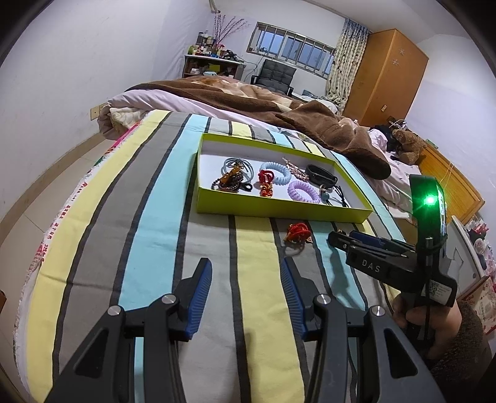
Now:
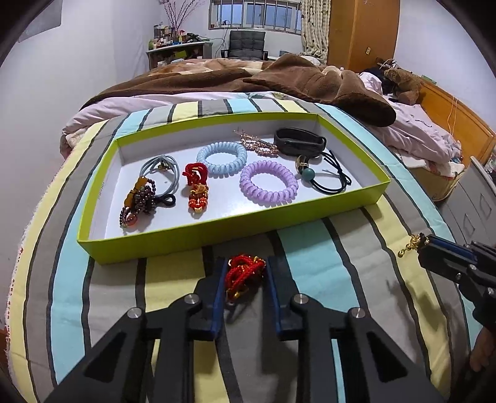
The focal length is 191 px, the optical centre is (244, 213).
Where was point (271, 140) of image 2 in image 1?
[304, 171]
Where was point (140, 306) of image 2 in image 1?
[232, 240]
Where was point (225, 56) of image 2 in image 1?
[254, 81]
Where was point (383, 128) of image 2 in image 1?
[378, 180]
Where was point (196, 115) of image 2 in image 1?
[250, 136]
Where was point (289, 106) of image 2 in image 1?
[313, 149]
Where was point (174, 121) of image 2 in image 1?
[234, 135]
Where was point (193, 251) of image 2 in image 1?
[262, 218]
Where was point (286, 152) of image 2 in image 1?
[312, 180]
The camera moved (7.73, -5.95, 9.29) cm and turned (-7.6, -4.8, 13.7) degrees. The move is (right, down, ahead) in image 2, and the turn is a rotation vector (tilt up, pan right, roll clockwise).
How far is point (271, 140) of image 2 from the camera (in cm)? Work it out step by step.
Match in image 1: (304, 171)
Lens distortion: small
Corrected for the turn = (304, 171) rotated by (7.6, 4.8, -13.7) degrees = (309, 126)
Parallax in x = 309 - 271 = 38 px
Pixels from centre = 309 - 244 = 65 px
Depth = (focal length · move right - pixels from centre · move ahead) / parallax = (191 · 7.73 - 65 · 9.29) / 38 = (1476.43 - 603.85) / 38 = 872.58 / 38 = 23.0 cm
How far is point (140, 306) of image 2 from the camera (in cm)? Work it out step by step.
Match in image 1: (232, 240)
Lens distortion: too large to triangulate
Depth ≈ 10.3 cm
